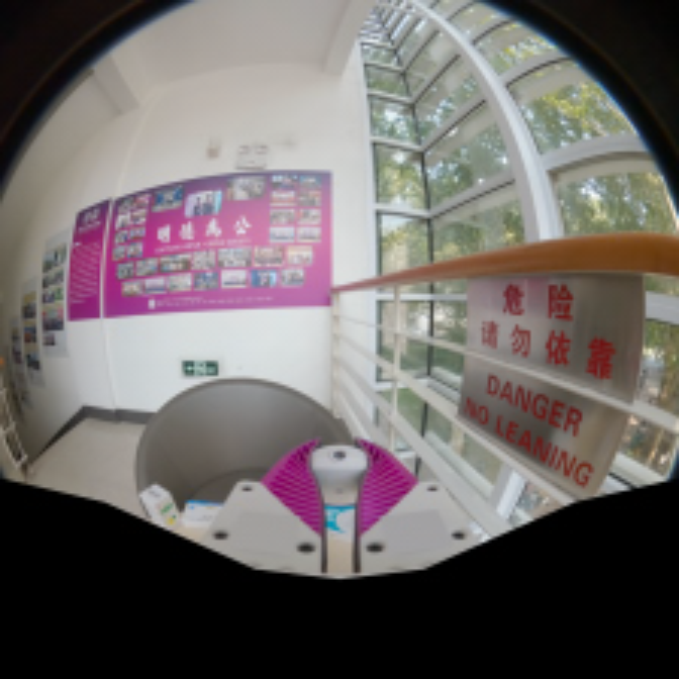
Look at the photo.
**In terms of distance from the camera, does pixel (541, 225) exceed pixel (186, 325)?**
no

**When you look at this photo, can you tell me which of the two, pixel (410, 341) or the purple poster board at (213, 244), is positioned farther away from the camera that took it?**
pixel (410, 341)

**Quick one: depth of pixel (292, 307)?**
2.09 m

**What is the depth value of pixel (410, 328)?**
2.48 m

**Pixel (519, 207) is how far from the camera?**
1.19 m

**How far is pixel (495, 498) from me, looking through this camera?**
1.21 m

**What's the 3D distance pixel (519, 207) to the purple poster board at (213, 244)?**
2.23 m

